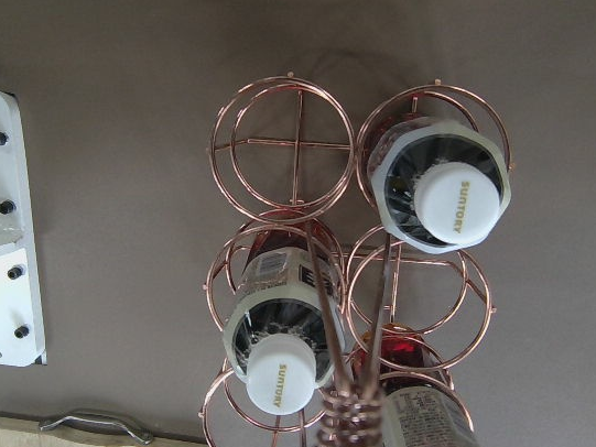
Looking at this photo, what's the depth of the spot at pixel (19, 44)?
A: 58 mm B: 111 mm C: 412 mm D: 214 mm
C
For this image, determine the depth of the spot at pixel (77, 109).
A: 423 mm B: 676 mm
A
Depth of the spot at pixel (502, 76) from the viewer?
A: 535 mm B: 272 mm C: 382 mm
C
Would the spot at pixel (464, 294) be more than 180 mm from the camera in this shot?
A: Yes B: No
A
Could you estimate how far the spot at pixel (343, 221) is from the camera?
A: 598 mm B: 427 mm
B
